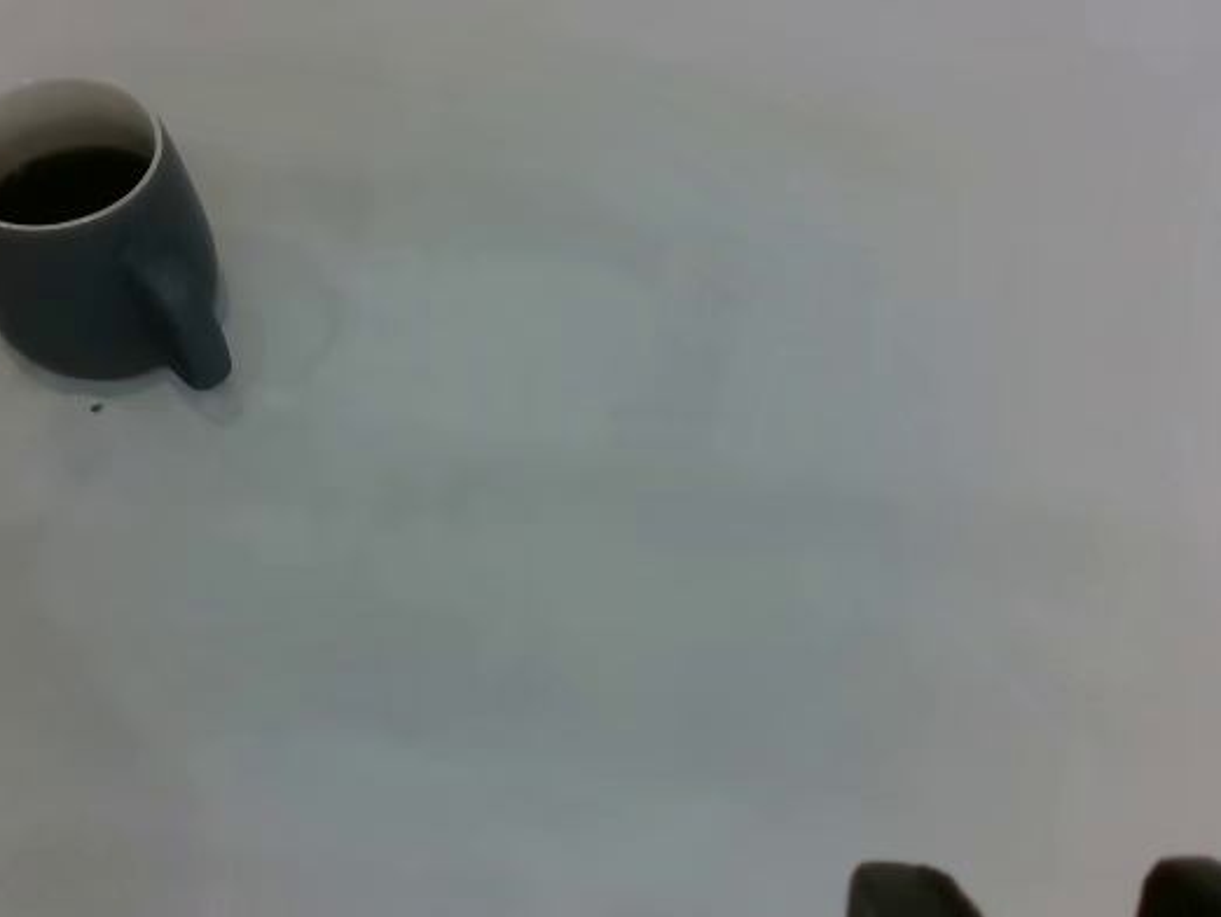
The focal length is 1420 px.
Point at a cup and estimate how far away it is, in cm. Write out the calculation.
Location: (78, 267)
Edge pixels: (40, 82), (124, 376)
Size in pixels = √((124 − 40)² + (376 − 82)²) = 306 px
Real size ≈ 11.5 cm
Depth = focal length × real size ÷ size in pixels = 1420 × 11.5 ÷ 306 = 53.4 cm
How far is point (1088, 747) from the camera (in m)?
0.511
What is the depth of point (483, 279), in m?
0.615
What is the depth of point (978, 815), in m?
0.498
